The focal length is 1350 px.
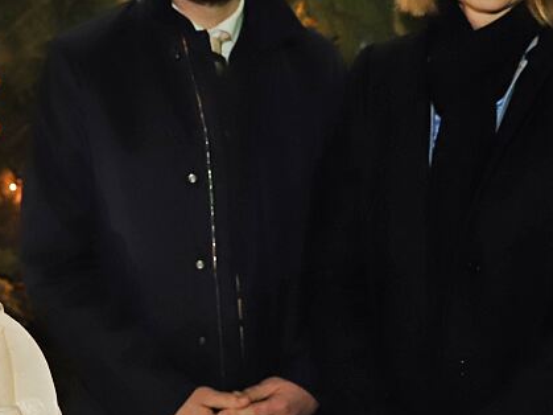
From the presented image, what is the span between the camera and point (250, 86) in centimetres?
320

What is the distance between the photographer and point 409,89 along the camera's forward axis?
9.06 ft

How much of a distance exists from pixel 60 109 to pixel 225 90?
1.52 ft

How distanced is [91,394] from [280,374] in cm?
46

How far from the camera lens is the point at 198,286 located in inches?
128

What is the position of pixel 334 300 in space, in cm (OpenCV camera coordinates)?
(12, 19, 279)

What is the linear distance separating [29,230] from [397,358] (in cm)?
108

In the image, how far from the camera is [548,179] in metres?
2.59

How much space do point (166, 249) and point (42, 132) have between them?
19.0 inches

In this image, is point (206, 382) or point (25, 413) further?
point (206, 382)

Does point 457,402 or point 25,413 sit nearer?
point 25,413

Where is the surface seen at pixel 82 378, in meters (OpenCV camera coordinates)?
(-0.47, 0.41, 3.29)

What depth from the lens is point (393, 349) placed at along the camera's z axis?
9.13ft

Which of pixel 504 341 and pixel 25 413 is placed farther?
pixel 504 341

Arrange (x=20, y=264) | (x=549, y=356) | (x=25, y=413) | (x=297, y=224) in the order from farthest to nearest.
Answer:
1. (x=20, y=264)
2. (x=297, y=224)
3. (x=549, y=356)
4. (x=25, y=413)

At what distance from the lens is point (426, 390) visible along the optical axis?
9.02 feet

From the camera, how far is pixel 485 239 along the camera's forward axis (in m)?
2.64

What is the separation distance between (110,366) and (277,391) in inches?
16.1

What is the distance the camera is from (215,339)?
326 cm

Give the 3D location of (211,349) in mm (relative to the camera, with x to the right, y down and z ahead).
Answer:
(-154, 341, 3261)

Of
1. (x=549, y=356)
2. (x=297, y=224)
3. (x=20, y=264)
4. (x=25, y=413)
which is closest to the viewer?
(x=25, y=413)

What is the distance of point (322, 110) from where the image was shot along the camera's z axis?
318 centimetres

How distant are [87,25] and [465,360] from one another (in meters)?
1.38
